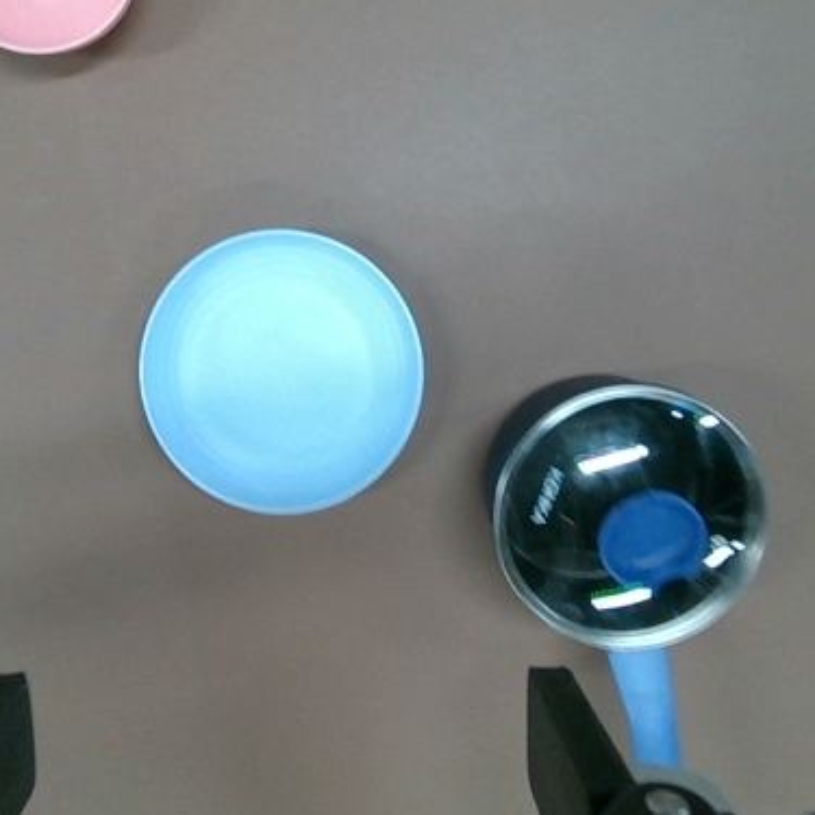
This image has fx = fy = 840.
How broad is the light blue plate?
19.8 cm
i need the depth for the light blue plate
60.8 cm
